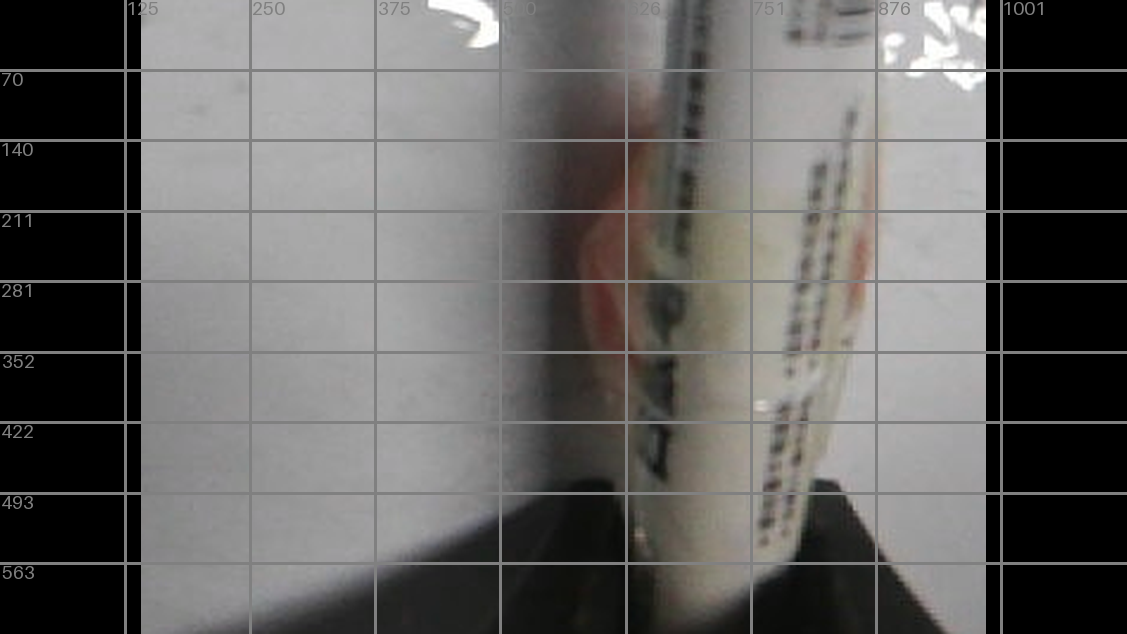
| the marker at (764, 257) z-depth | 89 millimetres |
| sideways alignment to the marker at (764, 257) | 5 millimetres to the right |
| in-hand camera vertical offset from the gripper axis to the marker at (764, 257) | 39 millimetres up |
